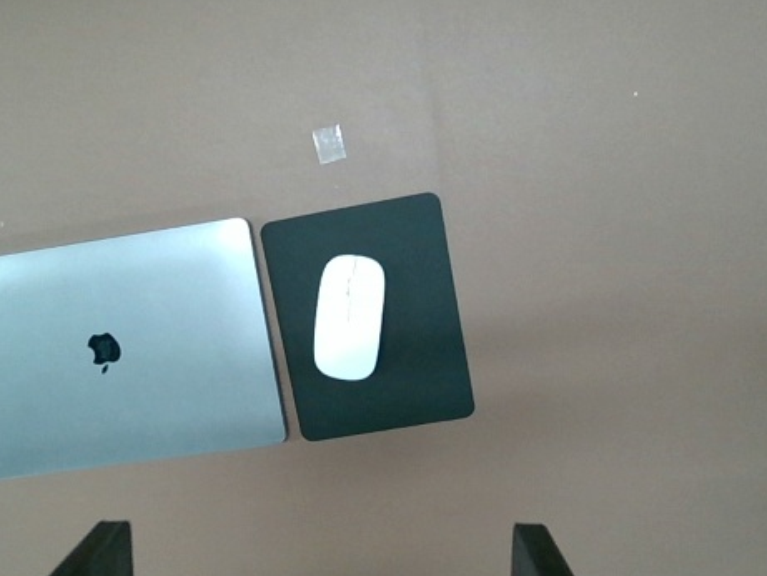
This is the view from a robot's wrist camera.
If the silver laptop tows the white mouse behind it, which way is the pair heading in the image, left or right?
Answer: left
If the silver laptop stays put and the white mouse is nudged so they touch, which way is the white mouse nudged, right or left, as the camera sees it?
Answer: left
